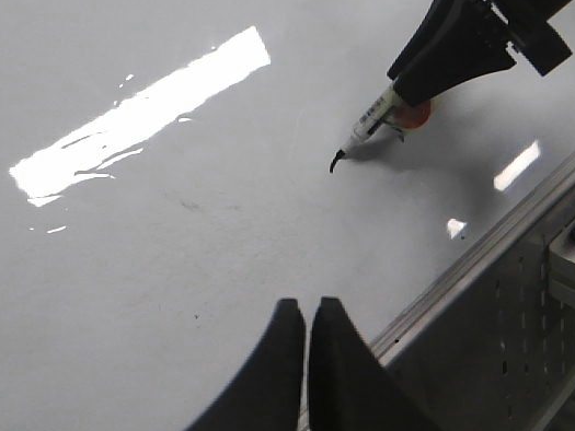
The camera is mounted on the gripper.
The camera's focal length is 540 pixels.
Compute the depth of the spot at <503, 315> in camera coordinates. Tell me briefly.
Approximately 54.7 centimetres.
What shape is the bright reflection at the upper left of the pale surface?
It is a long, slanted strip.
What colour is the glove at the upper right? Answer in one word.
Black
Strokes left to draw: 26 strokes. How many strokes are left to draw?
There are 26 strokes left to draw.
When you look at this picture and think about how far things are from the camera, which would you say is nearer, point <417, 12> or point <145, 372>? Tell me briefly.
Going with point <145, 372>.
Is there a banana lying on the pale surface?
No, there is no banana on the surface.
